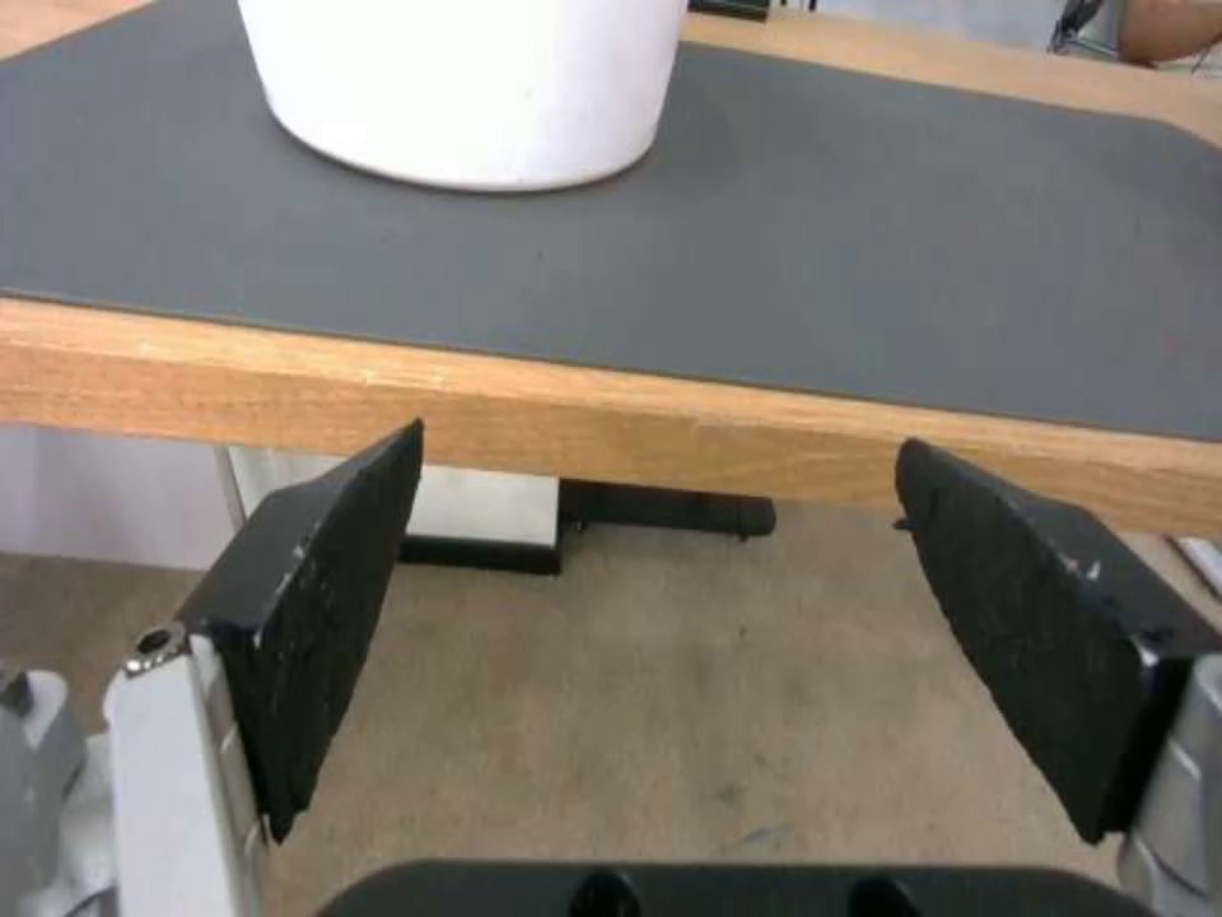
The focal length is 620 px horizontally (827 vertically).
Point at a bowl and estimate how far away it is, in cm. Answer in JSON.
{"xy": [465, 84], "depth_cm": 21.7}
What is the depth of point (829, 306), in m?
0.227
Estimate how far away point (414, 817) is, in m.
0.847
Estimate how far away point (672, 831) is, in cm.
87.9
